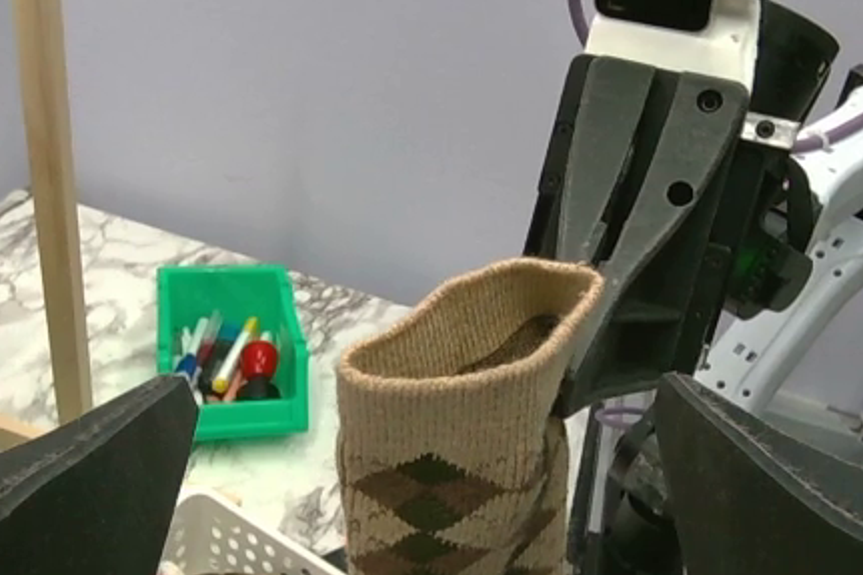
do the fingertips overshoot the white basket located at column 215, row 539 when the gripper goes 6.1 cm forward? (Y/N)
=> N
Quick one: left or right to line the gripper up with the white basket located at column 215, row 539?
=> left
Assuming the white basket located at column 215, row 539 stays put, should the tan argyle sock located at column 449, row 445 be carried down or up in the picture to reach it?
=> down
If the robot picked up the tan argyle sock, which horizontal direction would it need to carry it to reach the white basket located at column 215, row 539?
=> left
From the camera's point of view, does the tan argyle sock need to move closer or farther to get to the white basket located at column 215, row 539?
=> farther
